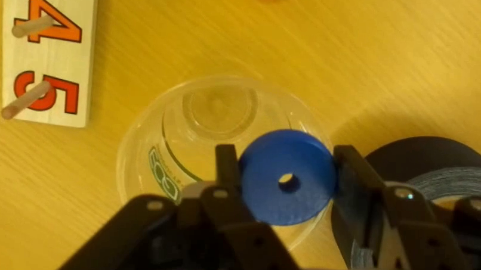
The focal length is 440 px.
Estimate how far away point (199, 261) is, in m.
0.120
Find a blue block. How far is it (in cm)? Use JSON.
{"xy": [286, 207], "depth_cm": 16.3}
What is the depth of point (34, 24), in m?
0.256
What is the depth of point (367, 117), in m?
0.296
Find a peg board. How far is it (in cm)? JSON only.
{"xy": [62, 57], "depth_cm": 26.8}
